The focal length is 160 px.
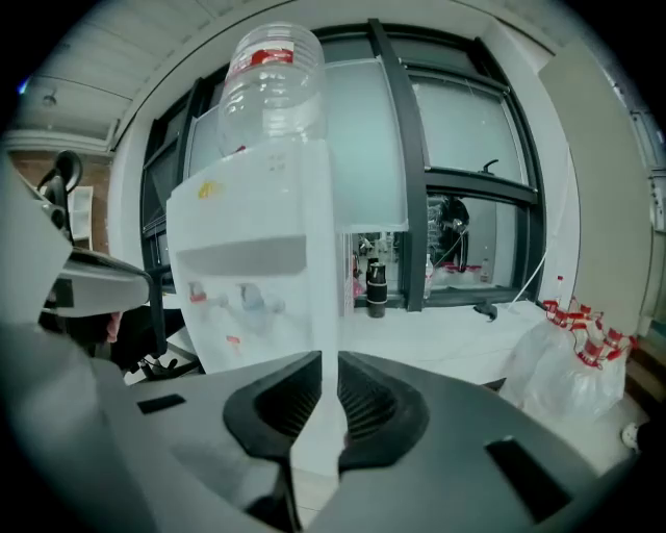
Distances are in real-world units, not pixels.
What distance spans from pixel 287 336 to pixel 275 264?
4.12 inches

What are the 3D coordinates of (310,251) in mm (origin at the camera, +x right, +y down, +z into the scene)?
(-22, -18, 149)

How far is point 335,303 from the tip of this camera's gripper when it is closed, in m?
0.056

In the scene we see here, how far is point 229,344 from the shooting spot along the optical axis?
24.1 cm

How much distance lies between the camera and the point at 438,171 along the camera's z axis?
0.602m

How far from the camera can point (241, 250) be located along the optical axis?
0.600ft

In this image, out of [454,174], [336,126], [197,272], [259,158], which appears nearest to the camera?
[259,158]

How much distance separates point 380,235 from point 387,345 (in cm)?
54.9

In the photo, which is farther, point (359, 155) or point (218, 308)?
point (359, 155)

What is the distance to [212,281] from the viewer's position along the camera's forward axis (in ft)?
0.717

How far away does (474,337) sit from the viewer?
18.15 inches

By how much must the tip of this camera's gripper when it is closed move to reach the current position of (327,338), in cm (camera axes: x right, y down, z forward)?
(0.0, 2.3, 6.1)

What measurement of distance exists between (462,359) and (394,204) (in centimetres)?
76.5

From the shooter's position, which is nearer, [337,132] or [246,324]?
[246,324]

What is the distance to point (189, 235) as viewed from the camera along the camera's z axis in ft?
0.559

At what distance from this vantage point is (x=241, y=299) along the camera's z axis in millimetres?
214

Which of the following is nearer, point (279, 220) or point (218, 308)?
point (279, 220)

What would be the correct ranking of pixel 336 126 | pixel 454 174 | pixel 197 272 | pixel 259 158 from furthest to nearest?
1. pixel 336 126
2. pixel 454 174
3. pixel 197 272
4. pixel 259 158

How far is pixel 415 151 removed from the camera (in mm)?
583

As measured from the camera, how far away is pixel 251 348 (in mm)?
230

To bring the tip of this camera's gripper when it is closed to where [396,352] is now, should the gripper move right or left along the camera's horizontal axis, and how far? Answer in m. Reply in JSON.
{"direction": "right", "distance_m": 0.237}

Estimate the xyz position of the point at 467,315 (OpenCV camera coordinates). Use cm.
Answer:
(64.2, 21.7, 60.2)

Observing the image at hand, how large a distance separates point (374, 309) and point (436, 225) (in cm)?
90.8

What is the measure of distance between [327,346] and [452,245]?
1367 mm

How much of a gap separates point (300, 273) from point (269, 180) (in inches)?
4.18

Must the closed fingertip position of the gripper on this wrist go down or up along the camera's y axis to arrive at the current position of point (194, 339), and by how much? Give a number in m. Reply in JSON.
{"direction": "down", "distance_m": 0.077}

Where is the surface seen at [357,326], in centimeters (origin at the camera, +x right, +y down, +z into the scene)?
(10.2, 23.6, 64.1)
